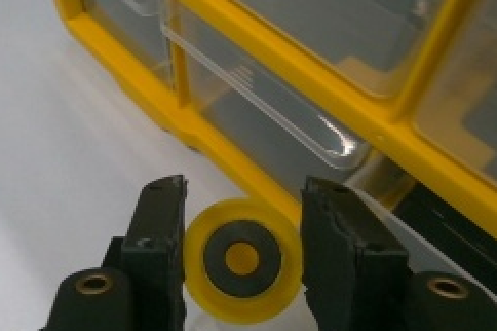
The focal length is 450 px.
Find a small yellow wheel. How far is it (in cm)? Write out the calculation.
Position in the image: (243, 245)
Opposite edges: (242, 200), (242, 323)
Apparent span = 323 - 200 = 123 px
Physical span ≈ 2.4 cm
Distance = focal length · physical span / apparent span = 450 · 2.4 / 123 = 8.8 cm
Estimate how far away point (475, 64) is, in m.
0.115
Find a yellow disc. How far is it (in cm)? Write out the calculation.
Position in the image: (251, 309)
Opposite edges: (242, 200), (242, 323)
Apparent span = 323 - 200 = 123 px
Physical span ≈ 2.4 cm
Distance = focal length · physical span / apparent span = 450 · 2.4 / 123 = 8.8 cm
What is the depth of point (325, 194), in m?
0.091
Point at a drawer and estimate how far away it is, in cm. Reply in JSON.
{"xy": [274, 142], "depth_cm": 22.3}
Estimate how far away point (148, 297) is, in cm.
7.5
